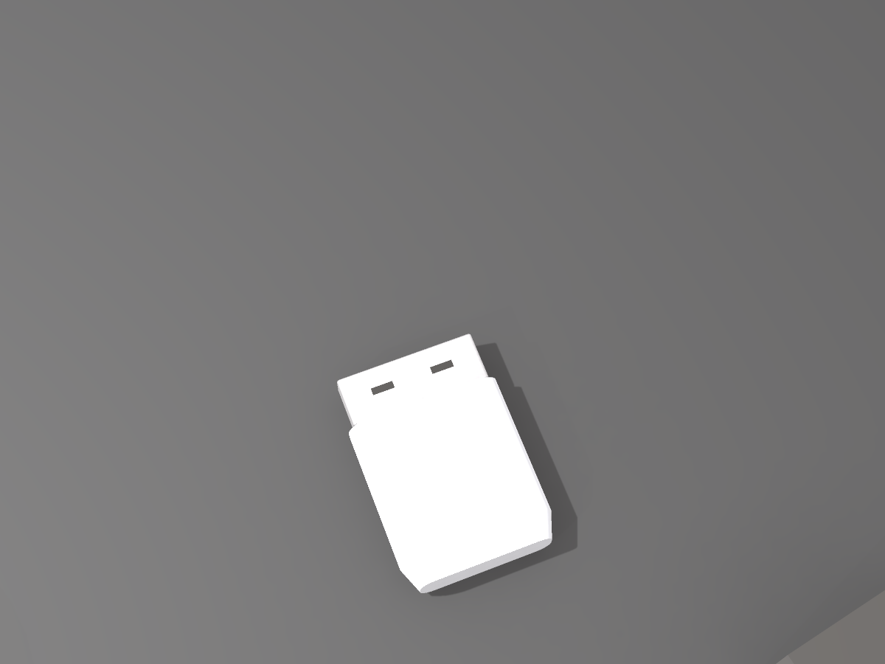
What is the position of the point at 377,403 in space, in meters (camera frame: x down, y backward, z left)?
(0.016, -0.329, 0.014)

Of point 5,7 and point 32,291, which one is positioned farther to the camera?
point 5,7

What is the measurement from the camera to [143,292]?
348 millimetres

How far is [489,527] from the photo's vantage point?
1.039 ft

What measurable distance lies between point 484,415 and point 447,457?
0.042 ft

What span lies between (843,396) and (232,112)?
161 millimetres

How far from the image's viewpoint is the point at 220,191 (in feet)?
1.175

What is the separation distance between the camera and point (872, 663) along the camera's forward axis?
0.898 feet

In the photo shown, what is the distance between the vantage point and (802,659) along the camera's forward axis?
0.274 meters

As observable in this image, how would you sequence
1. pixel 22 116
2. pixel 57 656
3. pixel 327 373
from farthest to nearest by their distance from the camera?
pixel 22 116, pixel 327 373, pixel 57 656

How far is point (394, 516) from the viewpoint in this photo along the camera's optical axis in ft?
1.043

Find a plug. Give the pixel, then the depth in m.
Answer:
(445, 465), 0.322 m

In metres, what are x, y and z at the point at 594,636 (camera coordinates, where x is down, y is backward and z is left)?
(0.065, -0.319, -0.033)

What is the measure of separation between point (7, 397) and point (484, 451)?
109 mm

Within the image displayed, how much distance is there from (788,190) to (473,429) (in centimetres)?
10.1

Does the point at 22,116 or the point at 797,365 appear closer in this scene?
the point at 797,365

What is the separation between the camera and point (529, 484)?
12.62 inches

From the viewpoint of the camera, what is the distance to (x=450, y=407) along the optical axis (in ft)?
1.072
